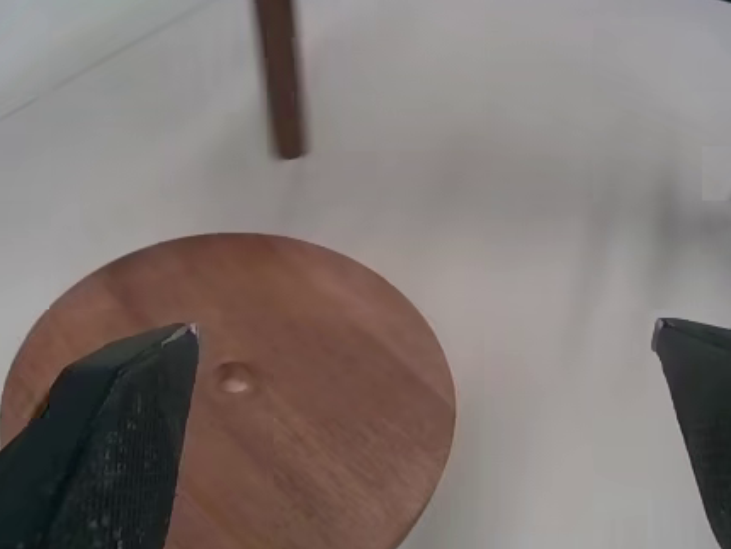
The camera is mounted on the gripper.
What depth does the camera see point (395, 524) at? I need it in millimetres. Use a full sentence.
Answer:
From the viewpoint of this photo, point (395, 524) is 186 mm away.
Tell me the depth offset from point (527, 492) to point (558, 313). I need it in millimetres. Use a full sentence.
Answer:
The additional distance from the camera to point (558, 313), beyond point (527, 492), is 58 mm.
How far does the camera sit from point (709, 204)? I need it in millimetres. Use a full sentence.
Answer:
Point (709, 204) sits 334 mm from the camera.
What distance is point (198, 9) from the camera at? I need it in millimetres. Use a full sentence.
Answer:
The distance between the lens and point (198, 9) is 433 mm.
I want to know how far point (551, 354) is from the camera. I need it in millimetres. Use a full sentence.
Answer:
The camera sees point (551, 354) at a depth of 249 mm.
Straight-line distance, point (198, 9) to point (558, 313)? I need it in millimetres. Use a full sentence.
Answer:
Point (198, 9) and point (558, 313) sit about 311 mm from each other.
